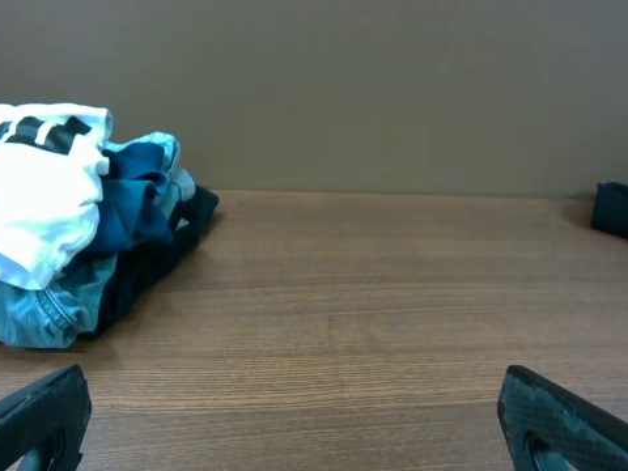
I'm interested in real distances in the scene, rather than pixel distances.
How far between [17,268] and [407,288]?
341 mm

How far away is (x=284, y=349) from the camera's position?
1.137 ft

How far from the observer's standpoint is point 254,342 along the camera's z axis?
1.150 feet

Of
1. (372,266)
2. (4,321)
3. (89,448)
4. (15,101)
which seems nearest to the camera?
(89,448)

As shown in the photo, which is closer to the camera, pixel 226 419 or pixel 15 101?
pixel 226 419

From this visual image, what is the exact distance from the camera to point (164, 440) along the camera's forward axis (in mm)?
264

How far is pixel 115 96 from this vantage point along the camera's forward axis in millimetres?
531

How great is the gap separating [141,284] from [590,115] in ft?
2.18

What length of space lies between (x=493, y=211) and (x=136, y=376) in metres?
0.53

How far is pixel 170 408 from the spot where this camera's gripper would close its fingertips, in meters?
0.23

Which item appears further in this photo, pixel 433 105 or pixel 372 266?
pixel 433 105

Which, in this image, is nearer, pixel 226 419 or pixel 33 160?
pixel 226 419

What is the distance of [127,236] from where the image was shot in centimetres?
33.9

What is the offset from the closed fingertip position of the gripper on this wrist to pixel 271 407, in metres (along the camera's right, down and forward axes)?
(-0.025, 0.087, 0.200)

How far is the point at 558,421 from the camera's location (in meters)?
0.08

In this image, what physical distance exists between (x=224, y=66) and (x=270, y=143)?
11.7cm

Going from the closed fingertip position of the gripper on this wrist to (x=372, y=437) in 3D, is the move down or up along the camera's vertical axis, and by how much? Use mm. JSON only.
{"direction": "down", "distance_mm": 101}

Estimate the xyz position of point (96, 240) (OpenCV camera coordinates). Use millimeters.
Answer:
(-167, 4, 317)

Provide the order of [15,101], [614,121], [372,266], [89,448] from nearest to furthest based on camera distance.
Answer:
[89,448] → [372,266] → [15,101] → [614,121]

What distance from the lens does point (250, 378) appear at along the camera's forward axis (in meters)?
0.32

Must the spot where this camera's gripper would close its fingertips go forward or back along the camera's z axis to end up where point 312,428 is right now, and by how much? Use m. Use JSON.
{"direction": "forward", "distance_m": 0.191}

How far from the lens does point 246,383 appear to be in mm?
311

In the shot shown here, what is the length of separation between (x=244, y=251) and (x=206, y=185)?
184mm

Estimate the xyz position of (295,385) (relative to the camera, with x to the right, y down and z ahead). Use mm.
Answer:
(-14, 112, 315)

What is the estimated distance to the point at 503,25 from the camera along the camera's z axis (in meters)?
0.56

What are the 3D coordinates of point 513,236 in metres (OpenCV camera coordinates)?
(0.264, 0.001, 0.571)

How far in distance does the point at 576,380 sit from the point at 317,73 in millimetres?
439
